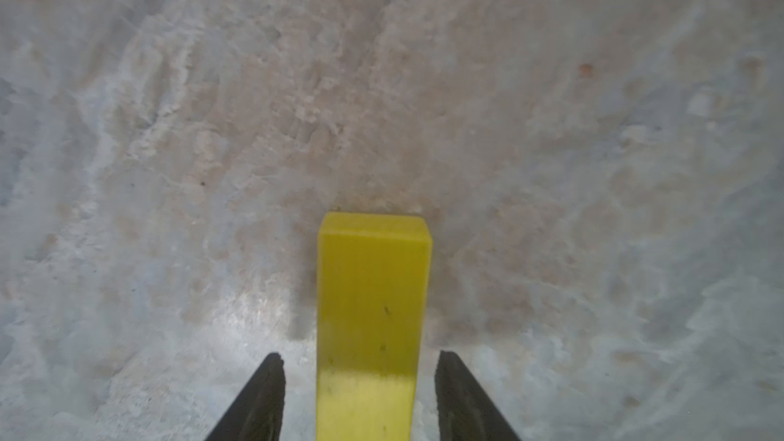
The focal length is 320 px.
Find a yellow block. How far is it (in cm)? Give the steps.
Pixel: (372, 249)
Edges: (317, 331), (421, 334)
Size in the image = √((421 - 317)² + (334 - 331)²) = 104 px
Actual size ≈ 2.8 cm
Depth = focal length × actual size / size in the image = 320 × 2.8 / 104 = 8.6 cm
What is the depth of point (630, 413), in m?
0.109
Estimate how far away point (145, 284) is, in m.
0.105
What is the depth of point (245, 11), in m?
0.083
